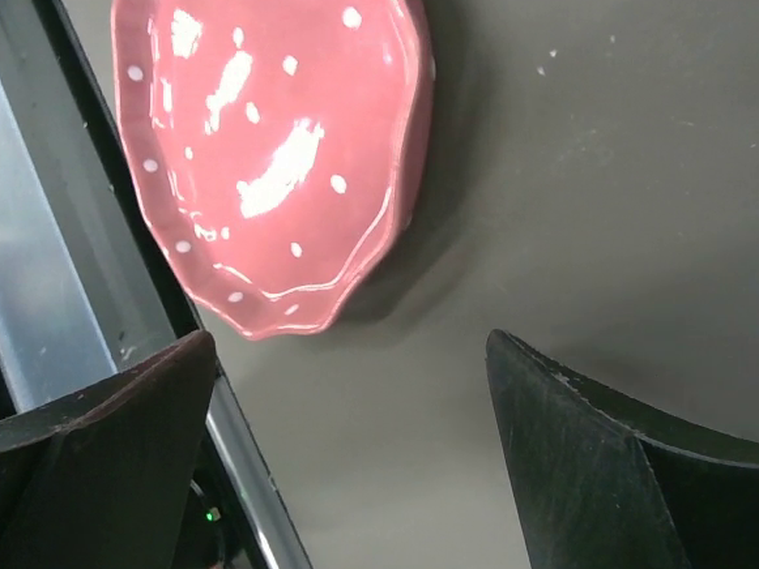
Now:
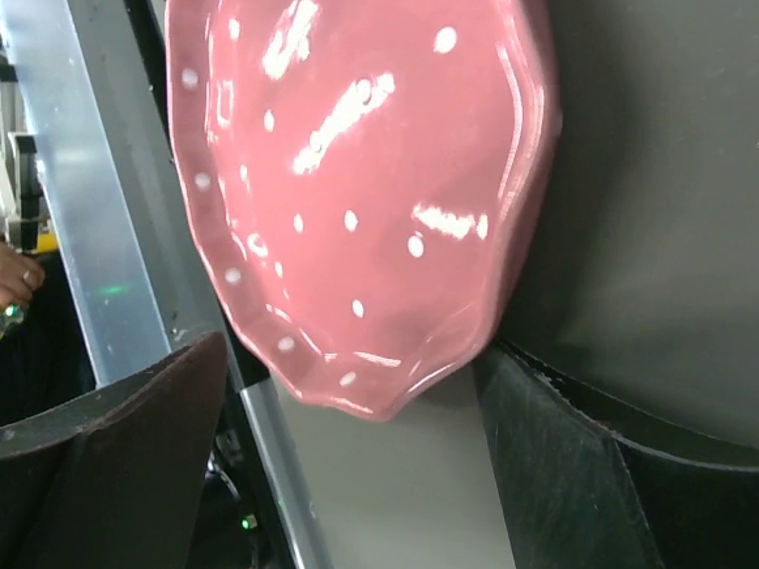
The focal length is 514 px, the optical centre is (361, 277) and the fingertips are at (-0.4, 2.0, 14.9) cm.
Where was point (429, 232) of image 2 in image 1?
[349, 171]
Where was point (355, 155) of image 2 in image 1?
[287, 116]
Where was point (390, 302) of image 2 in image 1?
[322, 237]
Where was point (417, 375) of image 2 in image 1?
[347, 281]
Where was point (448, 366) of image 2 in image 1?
[370, 262]
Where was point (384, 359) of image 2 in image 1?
[321, 285]
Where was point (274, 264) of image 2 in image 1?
[222, 229]
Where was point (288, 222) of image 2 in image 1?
[232, 189]
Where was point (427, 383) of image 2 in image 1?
[355, 284]
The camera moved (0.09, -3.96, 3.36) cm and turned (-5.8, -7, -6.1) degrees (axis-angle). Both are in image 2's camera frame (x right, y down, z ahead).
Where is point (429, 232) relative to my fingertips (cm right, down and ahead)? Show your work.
Same point in image 1: (349, 171)
Lens distortion: small
Corrected for the turn = (349, 171) rotated by (5.8, 7, 6.1) degrees = (427, 117)
Shift in y = 117 - 232 = -115 px
Pixels from centre = 117 - 277 = -160 px
Depth = (focal length × move down - pixels from centre × move ahead) / shift = (514 × (-3.96) - (-160) × 3.36) / (-115) = (-2035.44 - (-537.6)) / (-115) = -1497.84 / (-115) = 13.0 cm
Right of the camera = (x - centre x) × depth / focal length = (429 - 361) × 13.0 / 514 = 1.7 cm
Down from the camera = (y - centre y) × depth / focal length = (232 - 277) × 13.0 / 514 = -1.1 cm
Offset = (right, down, depth) - fingertips = (1.7, -1.1, 13.0) - (-0.4, 2.0, 14.9) = (2.1, -3.1, -1.9) cm
Is that point where the fingertips would close? no
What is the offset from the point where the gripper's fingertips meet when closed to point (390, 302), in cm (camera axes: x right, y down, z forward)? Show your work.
Same point in image 1: (322, 237)
Lens distortion: small
Corrected for the turn = (322, 237) rotated by (5.8, 7, 6.1) degrees = (392, 184)
Shift in y = 184 - 302 = -118 px
Pixels from centre = 184 - 277 = -93 px
Depth = (focal length × move down - pixels from centre × move ahead) / shift = (514 × (-3.96) - (-93) × 3.36) / (-118) = (-2035.44 - (-312.48)) / (-118) = -1722.96 / (-118) = 14.6 cm
Right of the camera = (x - centre x) × depth / focal length = (390 - 361) × 14.6 / 514 = 0.8 cm
Down from the camera = (y - centre y) × depth / focal length = (302 - 277) × 14.6 / 514 = 0.7 cm
Offset = (right, down, depth) - fingertips = (0.8, 0.7, 14.6) - (-0.4, 2.0, 14.9) = (1.2, -1.3, -0.3) cm
Is that point where the fingertips would close? maybe
